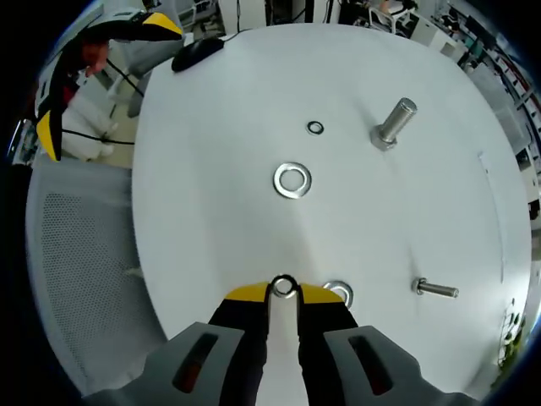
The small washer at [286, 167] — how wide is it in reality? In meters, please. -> 0.034 m
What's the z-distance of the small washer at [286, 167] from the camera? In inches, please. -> 6.4 in
